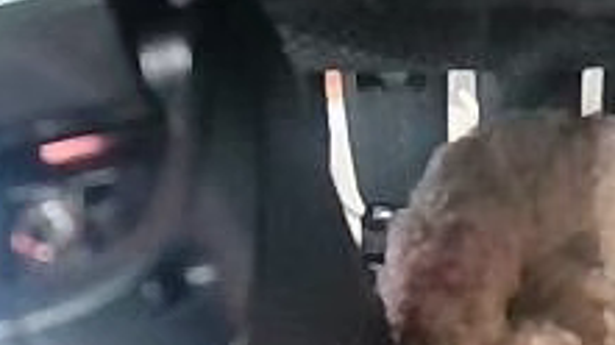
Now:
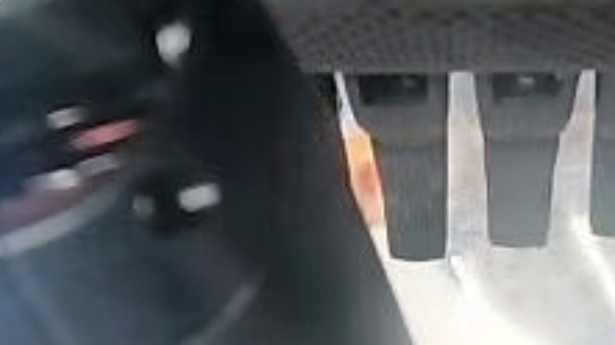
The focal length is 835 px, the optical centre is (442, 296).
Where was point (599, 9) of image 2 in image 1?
on the gripper
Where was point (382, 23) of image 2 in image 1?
on the gripper
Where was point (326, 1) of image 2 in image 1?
on the gripper
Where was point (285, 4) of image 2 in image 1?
on the gripper
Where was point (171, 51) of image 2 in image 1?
on the gripper
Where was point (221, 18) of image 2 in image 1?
on the gripper
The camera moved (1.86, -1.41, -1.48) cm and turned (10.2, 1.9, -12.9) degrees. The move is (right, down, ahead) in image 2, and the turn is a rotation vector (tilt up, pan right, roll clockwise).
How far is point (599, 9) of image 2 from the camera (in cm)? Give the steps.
Same point in image 1: it moves with the camera, so can't triangulate
Estimated depth: about 7.2 cm
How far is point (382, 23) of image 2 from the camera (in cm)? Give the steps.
Same point in image 1: it moves with the camera, so can't triangulate
Estimated depth: about 7.7 cm
